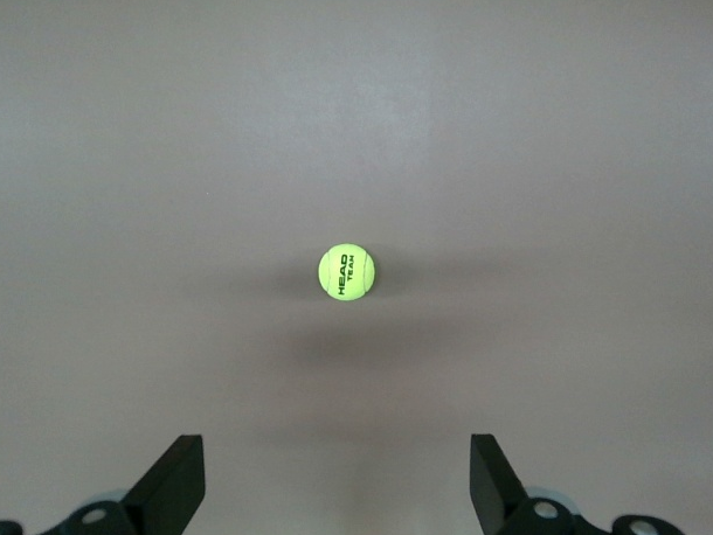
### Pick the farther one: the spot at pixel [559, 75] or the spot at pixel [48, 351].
the spot at pixel [48, 351]

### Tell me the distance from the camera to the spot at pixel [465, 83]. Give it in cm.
52.4 cm

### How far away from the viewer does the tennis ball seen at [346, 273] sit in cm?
50.8 cm

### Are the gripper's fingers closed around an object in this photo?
No, the gripper's fingers are apart and not holding anything.

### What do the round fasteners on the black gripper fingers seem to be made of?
They seem to be made of metal.

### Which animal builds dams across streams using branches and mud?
The beaver builds dams from branches and mud.

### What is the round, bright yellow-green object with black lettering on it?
A tennis ball

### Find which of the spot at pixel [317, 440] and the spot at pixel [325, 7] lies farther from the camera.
the spot at pixel [317, 440]

